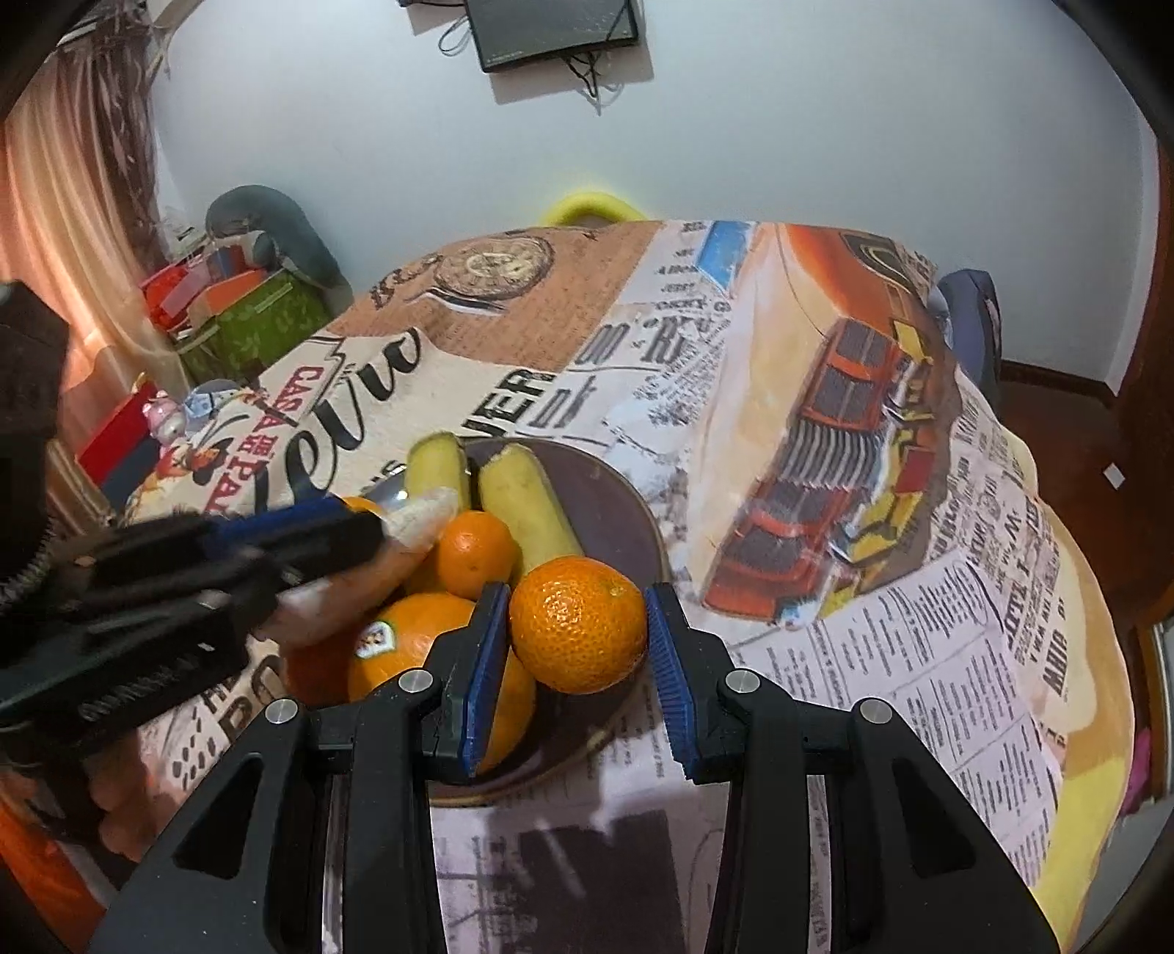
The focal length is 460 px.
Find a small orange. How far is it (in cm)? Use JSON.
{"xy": [579, 624], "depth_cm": 10.2}
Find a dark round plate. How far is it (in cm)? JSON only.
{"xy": [616, 500], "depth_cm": 21.2}
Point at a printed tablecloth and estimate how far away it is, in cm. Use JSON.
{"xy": [843, 456], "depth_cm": 21.7}
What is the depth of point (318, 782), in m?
0.06
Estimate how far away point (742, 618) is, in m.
0.17
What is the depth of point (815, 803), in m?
0.12
